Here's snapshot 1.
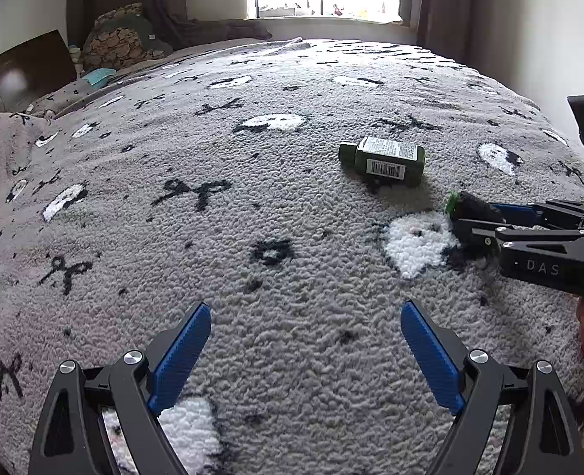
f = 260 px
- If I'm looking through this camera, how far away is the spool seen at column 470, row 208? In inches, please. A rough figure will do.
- 7 inches.
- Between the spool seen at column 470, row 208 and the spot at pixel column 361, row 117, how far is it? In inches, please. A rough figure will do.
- 8 inches.
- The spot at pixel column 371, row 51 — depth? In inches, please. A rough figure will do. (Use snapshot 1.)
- 30 inches.
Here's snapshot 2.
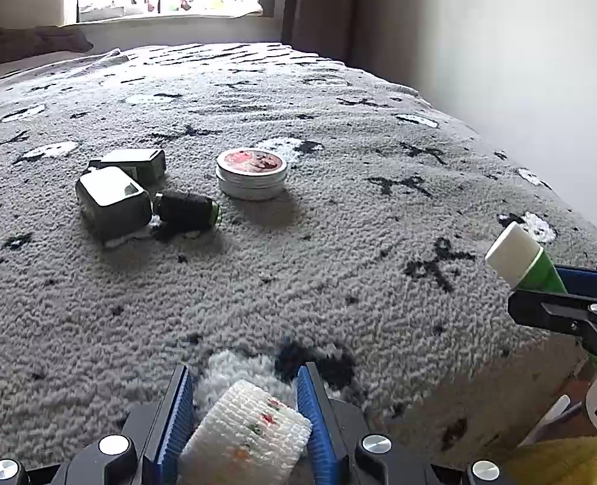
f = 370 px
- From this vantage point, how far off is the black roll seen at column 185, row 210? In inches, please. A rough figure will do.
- 11 inches.
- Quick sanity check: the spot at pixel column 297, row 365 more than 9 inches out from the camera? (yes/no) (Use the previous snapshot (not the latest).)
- No.
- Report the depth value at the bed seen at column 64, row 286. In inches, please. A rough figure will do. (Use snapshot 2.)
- 9 inches.
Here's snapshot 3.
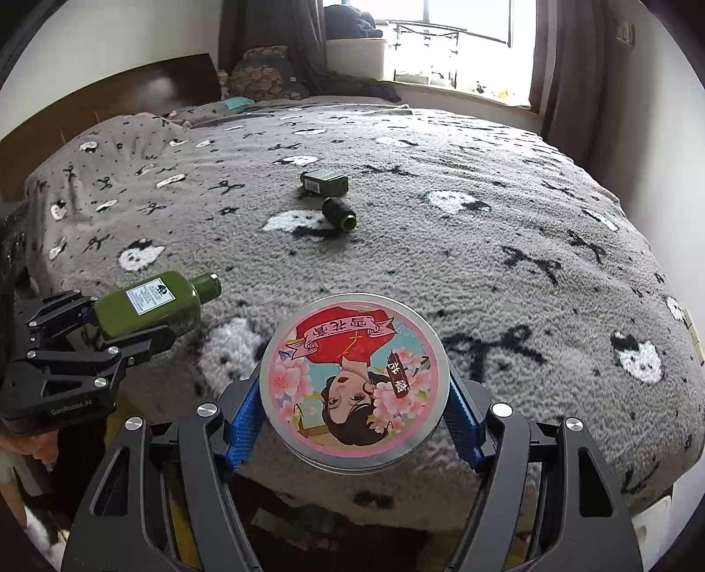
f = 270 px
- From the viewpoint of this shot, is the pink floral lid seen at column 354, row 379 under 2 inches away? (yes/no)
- No.
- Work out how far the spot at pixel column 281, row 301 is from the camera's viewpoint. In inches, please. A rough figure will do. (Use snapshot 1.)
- 6 inches.
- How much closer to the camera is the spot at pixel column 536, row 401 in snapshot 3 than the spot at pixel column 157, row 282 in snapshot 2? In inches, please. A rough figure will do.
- 4 inches.
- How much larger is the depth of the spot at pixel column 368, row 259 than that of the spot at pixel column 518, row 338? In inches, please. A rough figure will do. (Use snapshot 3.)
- 3 inches.
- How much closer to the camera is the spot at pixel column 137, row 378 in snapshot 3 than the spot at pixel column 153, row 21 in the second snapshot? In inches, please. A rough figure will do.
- 47 inches.
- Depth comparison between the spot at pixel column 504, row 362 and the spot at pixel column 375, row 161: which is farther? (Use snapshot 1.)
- The spot at pixel column 375, row 161.
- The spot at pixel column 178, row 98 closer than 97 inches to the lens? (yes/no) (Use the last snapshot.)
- Yes.
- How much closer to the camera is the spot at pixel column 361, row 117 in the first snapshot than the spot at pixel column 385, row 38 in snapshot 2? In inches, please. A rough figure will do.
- 54 inches.
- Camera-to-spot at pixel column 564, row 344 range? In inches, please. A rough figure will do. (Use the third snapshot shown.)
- 7 inches.
